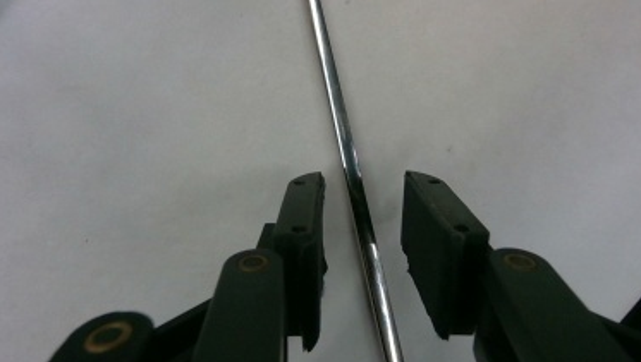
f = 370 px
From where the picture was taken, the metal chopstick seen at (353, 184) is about 12.1 cm away.
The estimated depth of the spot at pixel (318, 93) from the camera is 11.8 cm.
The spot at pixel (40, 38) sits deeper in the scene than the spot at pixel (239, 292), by 5.1 cm.
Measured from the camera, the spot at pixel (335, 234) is 12.2 cm away.
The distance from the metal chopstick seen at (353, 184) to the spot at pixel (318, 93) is 3.1 cm.
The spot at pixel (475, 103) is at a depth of 12.2 cm.
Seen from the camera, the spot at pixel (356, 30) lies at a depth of 11.8 cm.
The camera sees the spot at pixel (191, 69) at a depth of 11.6 cm.
